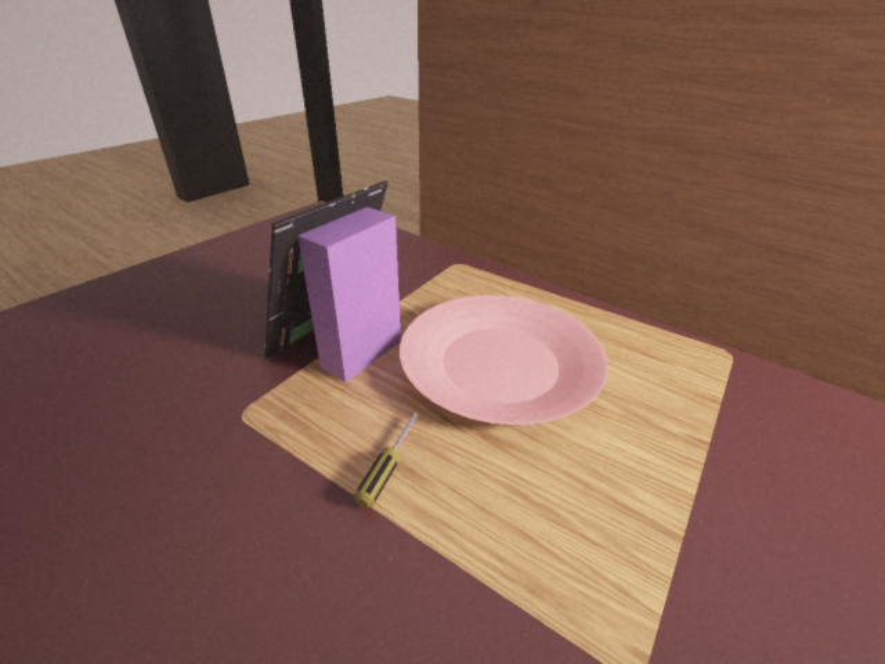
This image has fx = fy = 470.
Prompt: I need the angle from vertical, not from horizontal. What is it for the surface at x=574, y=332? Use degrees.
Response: 65 deg

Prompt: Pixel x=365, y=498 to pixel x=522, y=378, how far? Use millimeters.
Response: 213 millimetres

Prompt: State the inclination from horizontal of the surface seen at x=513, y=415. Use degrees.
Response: 24 deg

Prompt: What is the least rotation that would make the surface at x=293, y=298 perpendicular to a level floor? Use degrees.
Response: 21 deg

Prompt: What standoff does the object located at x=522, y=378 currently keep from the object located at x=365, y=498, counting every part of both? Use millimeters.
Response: 18 millimetres

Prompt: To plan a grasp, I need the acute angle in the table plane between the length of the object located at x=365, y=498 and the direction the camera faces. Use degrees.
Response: 21 deg

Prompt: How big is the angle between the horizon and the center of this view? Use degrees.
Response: 36 deg

